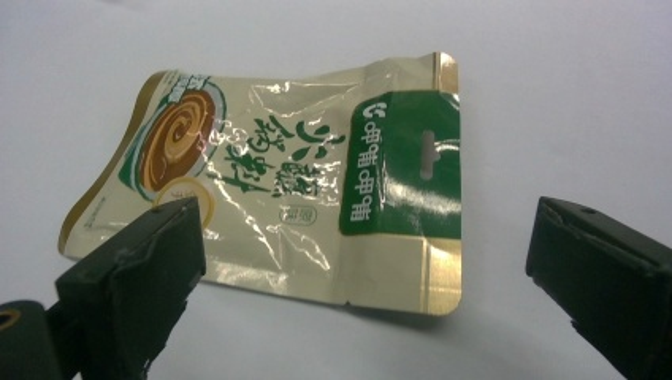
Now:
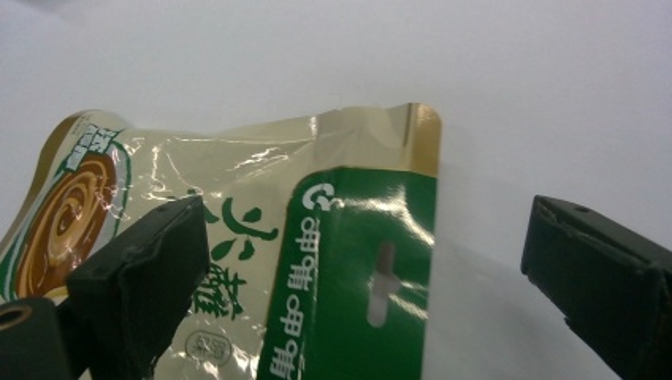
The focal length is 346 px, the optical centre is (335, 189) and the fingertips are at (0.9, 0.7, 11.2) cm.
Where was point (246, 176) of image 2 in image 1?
[314, 105]
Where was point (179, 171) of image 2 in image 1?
[262, 101]
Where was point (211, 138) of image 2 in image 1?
[282, 82]
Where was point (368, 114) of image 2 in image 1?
[404, 61]
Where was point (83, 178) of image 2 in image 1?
[187, 105]
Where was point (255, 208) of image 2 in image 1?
[324, 125]
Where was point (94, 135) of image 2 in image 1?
[190, 78]
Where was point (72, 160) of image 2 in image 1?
[173, 96]
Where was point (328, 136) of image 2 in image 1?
[375, 78]
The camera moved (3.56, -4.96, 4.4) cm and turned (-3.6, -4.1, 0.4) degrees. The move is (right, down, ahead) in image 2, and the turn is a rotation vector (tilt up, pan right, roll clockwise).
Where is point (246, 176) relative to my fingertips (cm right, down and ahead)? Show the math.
Match in image 1: (314, 105)
Lens distortion: small
Corrected for the turn = (314, 105) rotated by (3.6, 4.1, -0.4) degrees = (338, 82)
Disparity in y = 82 - 176 = -94 px
Pixels from centre = 82 - 189 = -107 px
Depth = (focal length * move down - pixels from centre * move ahead) / disparity = (346 * (-4.96) - (-107) * 4.4) / (-94) = (-1716.16 - (-470.8)) / (-94) = -1245.36 / (-94) = 13.2 cm
Right of the camera = (x - centre x) * depth / focal length = (246 - 335) * 13.2 / 346 = -3.4 cm
Down from the camera = (y - centre y) * depth / focal length = (176 - 189) * 13.2 / 346 = -0.5 cm
Offset = (right, down, depth) - fingertips = (-3.4, -0.5, 13.2) - (0.9, 0.7, 11.2) = (-4.3, -1.2, 2.0) cm
Is that point where the fingertips would close? no
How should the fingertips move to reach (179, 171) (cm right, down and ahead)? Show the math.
Match in image 1: (262, 101)
Lens distortion: small
Corrected for the turn = (262, 101) rotated by (3.6, 4.1, -0.4) degrees = (286, 79)
Disparity in x = 286 - 179 = 107 px
Pixels from centre = 286 - 335 = -49 px
Depth = (focal length * move right - pixels from centre * move ahead) / disparity = (346 * 3.56 - (-49) * 4.4) / 107 = (1231.76 - (-215.6)) / 107 = 1447.36 / 107 = 13.5 cm
Right of the camera = (x - centre x) * depth / focal length = (179 - 335) * 13.5 / 346 = -6.1 cm
Down from the camera = (y - centre y) * depth / focal length = (171 - 189) * 13.5 / 346 = -0.7 cm
Offset = (right, down, depth) - fingertips = (-6.1, -0.7, 13.5) - (0.9, 0.7, 11.2) = (-7.0, -1.4, 2.3) cm
Is that point where the fingertips would close? no
